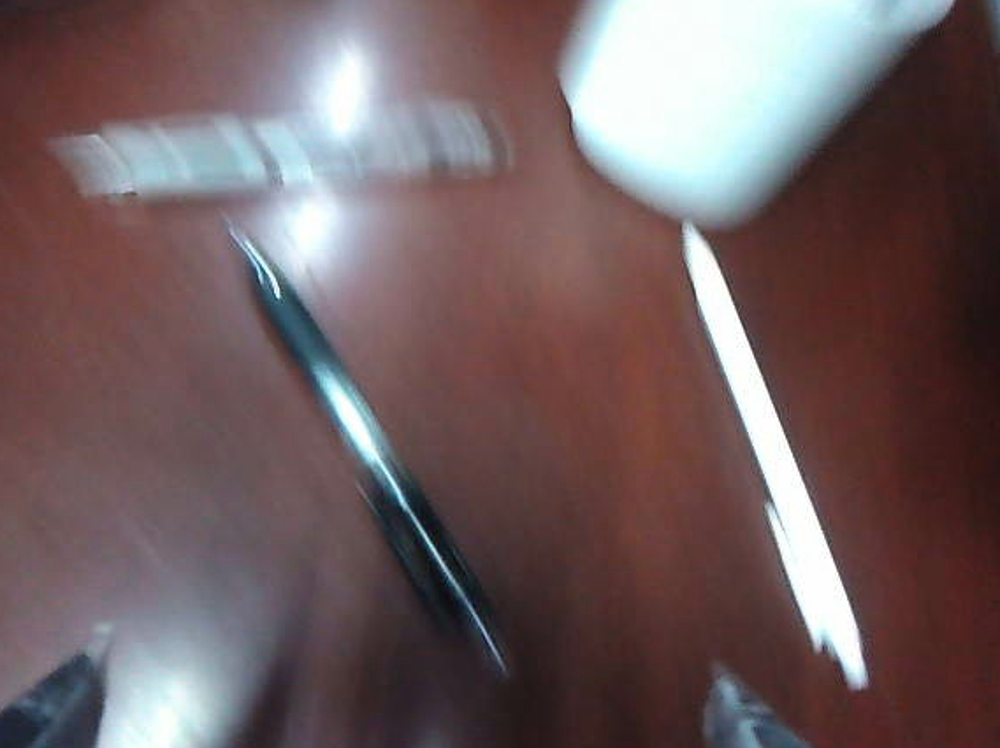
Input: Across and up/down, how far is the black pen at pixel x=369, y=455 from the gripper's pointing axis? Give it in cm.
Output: 2.5 centimetres left; 5.2 centimetres down
